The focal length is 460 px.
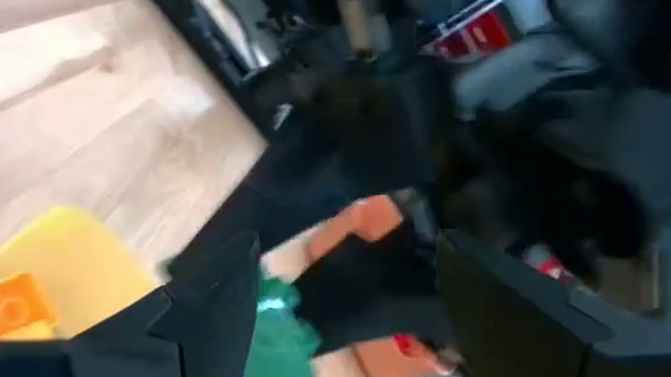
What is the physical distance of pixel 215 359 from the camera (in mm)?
71

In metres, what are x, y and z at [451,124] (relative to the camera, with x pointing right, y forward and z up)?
(0.032, 0.129, 0.018)

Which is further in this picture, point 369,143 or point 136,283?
point 136,283

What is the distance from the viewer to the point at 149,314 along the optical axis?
2.53 inches

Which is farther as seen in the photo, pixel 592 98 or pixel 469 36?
pixel 469 36

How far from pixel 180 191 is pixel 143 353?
0.340 metres

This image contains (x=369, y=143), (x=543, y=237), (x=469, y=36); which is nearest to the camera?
(x=369, y=143)

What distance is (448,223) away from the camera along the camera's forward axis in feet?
0.479

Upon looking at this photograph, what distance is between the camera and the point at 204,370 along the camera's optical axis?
0.066m

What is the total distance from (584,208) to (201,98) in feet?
1.385

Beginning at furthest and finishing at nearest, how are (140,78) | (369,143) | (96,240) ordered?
1. (140,78)
2. (96,240)
3. (369,143)

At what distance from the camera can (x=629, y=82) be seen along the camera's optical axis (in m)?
0.138

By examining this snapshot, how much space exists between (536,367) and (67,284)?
0.222m

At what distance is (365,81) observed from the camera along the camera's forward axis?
0.380 feet

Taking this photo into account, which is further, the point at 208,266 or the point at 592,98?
the point at 592,98

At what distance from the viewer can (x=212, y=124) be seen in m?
0.468

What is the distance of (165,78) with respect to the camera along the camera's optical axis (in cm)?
43.5

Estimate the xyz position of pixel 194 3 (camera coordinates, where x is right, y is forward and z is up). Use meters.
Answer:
(-0.160, 0.493, 0.209)

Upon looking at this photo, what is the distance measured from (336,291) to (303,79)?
0.229ft

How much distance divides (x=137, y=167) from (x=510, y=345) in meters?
0.326

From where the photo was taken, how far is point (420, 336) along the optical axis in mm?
149

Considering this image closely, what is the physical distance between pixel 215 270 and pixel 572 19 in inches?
5.90

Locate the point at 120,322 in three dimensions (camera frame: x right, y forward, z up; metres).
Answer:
(-0.030, 0.061, -0.019)
